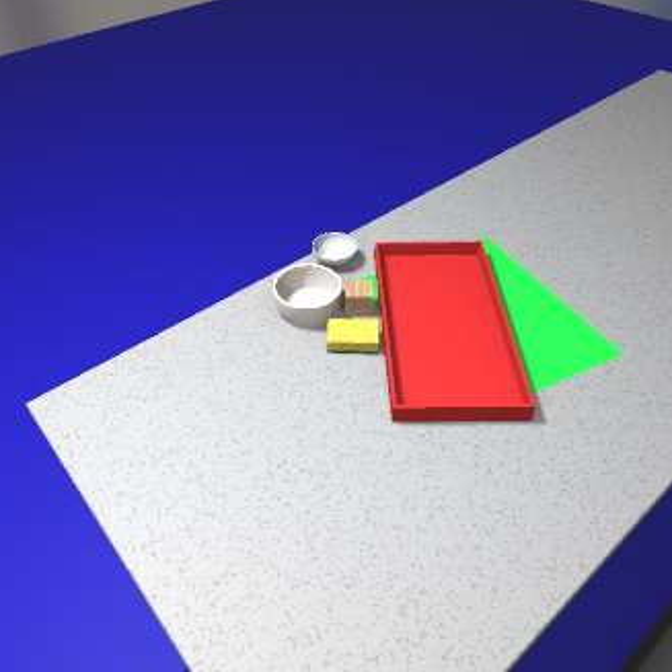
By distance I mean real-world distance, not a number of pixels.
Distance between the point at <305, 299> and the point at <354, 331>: 5.7 inches
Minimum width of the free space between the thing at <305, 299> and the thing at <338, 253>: 1.7 inches
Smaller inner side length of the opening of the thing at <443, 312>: 7.8 inches
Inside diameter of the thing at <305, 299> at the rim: 4.4 inches
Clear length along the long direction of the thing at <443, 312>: 15.7 inches
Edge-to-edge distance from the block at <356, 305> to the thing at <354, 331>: 1.4 inches
